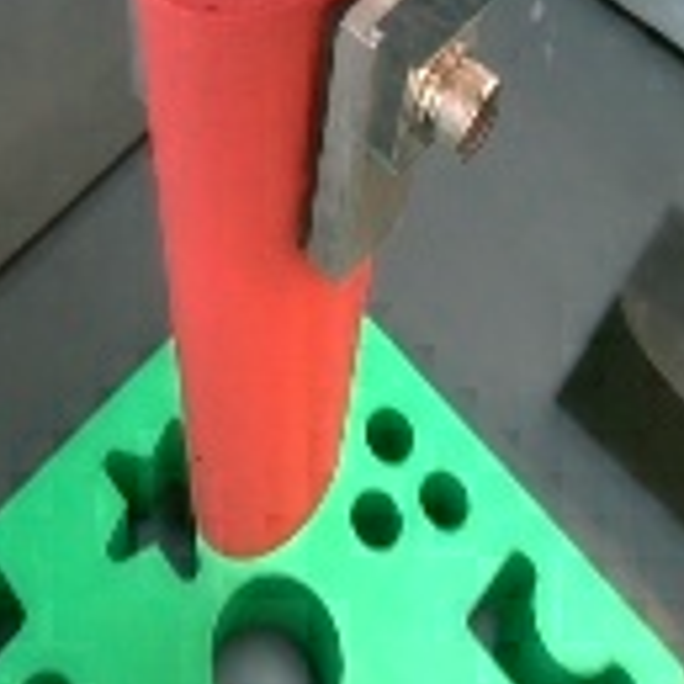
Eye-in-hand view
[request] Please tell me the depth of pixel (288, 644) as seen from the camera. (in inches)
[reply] Roughly 15.0 inches from the viewpoint.
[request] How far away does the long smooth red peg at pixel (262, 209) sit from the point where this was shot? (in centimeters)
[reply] 14.8 centimeters, roughly.
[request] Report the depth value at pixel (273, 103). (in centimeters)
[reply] The camera is 13.1 centimeters from pixel (273, 103).
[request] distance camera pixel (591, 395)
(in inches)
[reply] Estimated at 17.5 inches.
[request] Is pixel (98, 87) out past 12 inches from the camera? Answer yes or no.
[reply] Yes.
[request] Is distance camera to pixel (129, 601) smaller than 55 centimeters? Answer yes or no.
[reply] Yes.
